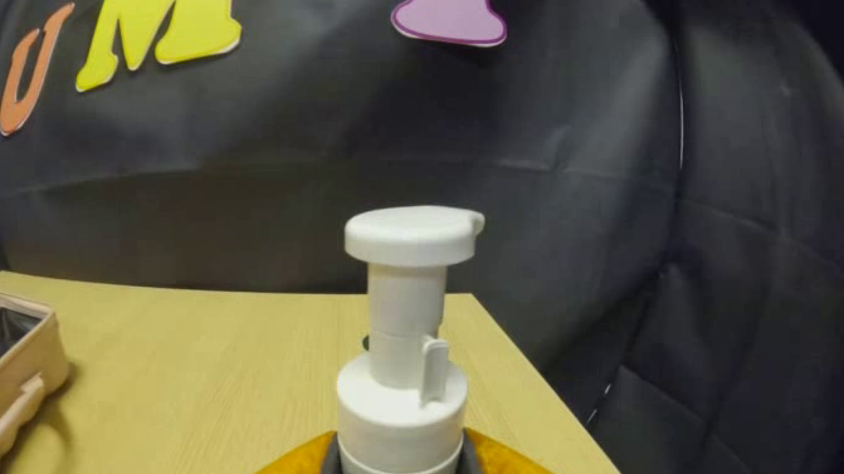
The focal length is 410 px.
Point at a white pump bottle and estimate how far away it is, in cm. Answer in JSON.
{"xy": [401, 414], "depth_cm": 10.6}
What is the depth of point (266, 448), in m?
0.291
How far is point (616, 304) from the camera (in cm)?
73.0
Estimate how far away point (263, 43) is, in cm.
52.1
